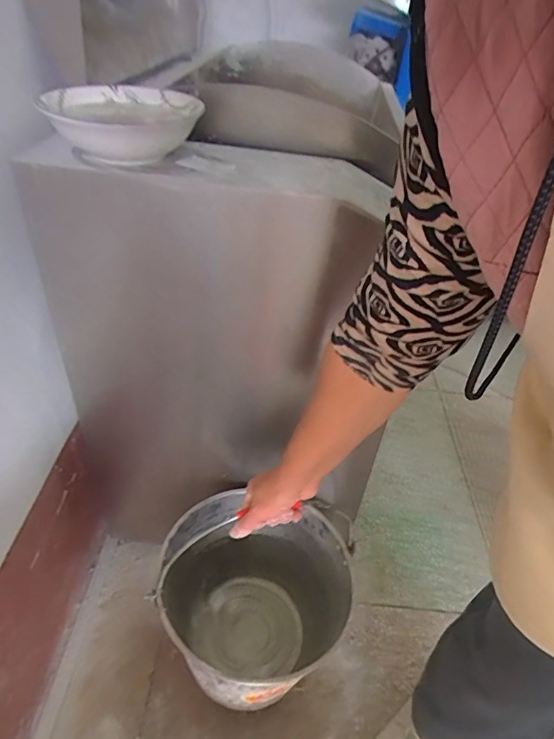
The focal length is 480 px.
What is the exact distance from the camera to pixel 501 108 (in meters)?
0.197

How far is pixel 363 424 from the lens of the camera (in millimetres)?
523

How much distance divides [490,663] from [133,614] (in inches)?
30.39

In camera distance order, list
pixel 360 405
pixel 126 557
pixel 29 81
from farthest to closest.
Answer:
1. pixel 126 557
2. pixel 29 81
3. pixel 360 405

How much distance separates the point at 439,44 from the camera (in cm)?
20.6

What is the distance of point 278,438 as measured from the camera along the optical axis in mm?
919

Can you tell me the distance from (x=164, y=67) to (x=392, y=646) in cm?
139.7

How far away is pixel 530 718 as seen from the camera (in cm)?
64.7

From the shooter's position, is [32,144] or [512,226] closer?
[512,226]

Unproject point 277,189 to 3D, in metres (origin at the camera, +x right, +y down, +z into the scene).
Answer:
(0.000, -0.213, 0.567)

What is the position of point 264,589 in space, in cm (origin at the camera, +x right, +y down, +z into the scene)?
(-2.6, 44.8, 97.5)

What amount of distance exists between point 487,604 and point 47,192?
799 mm

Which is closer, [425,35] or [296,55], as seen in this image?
[425,35]

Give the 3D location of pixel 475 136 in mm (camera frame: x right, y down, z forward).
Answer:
(86, -101, 208)

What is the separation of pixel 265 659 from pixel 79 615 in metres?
0.434

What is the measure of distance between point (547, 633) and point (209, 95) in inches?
32.62

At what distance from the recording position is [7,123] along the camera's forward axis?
55.9cm

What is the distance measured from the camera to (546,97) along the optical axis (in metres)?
0.185

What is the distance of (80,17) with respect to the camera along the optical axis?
64.2cm

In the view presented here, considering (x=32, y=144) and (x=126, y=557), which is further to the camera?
(x=126, y=557)

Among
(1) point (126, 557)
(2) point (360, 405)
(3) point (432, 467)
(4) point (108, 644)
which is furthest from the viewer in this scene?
(3) point (432, 467)

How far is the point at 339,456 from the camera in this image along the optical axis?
0.561 metres

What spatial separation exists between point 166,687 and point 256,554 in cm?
31.3
